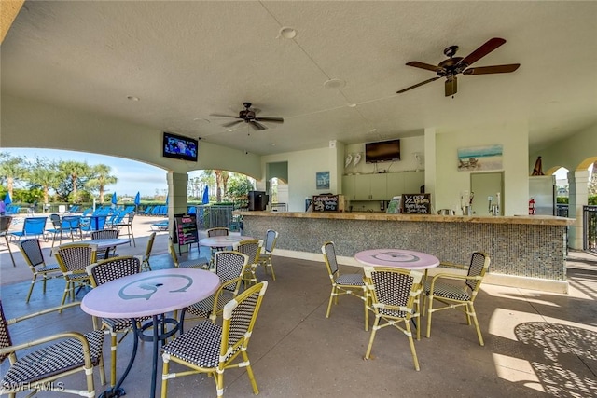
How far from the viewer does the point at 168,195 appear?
249 inches

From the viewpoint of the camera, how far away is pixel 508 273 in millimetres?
3764

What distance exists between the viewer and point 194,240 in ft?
20.0

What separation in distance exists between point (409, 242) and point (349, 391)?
3.24 meters

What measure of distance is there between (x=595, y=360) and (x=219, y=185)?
50.2 ft

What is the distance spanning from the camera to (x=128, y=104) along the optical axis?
4.25 meters

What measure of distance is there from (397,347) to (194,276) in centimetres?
203

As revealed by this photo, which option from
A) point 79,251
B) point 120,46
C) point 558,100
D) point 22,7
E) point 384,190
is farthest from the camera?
point 384,190

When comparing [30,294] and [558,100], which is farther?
[558,100]

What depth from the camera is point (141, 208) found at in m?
18.1

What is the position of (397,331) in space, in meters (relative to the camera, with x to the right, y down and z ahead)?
(1.08, 1.44, 2.56)

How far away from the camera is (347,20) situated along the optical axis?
225 centimetres

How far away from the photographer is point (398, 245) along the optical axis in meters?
4.48

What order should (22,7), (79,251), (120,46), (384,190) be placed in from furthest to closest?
(384,190)
(79,251)
(120,46)
(22,7)

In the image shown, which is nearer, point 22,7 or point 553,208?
point 22,7

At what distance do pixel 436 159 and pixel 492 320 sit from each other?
457 centimetres

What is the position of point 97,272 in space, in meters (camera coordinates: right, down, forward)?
(-1.83, 0.67, 2.14)

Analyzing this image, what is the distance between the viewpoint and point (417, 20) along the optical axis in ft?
7.39

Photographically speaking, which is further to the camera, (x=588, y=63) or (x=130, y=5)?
(x=588, y=63)

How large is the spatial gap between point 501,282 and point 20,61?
7.36 m

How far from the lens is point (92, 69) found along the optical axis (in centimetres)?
306

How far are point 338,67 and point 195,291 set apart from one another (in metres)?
3.06

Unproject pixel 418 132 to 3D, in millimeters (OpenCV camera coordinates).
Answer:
(3244, -1792, 6371)
